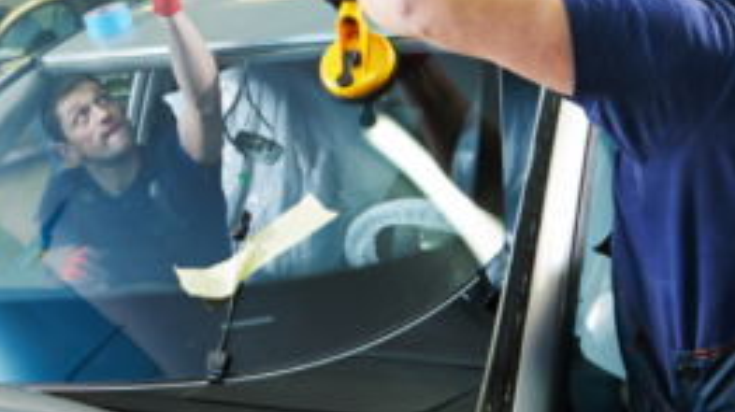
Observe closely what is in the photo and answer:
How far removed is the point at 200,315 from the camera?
142 centimetres

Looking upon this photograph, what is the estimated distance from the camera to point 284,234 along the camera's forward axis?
148 centimetres

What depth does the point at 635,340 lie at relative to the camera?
50.8 inches

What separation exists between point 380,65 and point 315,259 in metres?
0.33

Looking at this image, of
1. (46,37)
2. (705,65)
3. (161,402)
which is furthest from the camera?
(46,37)

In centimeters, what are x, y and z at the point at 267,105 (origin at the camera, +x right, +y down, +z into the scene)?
(-17, -17, 152)

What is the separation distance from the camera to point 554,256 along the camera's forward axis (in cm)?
137

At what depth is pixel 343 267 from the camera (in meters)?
1.47

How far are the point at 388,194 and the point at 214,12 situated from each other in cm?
44

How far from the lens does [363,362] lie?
4.63 ft

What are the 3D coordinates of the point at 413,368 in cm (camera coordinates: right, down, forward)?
(6, 24, 139)

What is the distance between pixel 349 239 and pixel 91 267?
432 millimetres

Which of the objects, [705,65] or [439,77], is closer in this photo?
[705,65]

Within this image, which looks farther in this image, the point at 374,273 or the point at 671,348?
the point at 374,273

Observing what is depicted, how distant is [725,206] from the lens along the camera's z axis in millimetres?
1120

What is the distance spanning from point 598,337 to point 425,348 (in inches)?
9.6

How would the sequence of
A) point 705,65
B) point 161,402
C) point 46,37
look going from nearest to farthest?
1. point 705,65
2. point 161,402
3. point 46,37

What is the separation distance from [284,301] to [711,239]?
612mm

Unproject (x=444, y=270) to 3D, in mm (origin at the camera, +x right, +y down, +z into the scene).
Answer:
(113, 97, 1467)

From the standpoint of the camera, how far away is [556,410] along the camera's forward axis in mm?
1242

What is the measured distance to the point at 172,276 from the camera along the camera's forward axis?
4.78 feet

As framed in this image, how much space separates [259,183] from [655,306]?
615 mm

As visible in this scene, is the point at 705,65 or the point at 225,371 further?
the point at 225,371
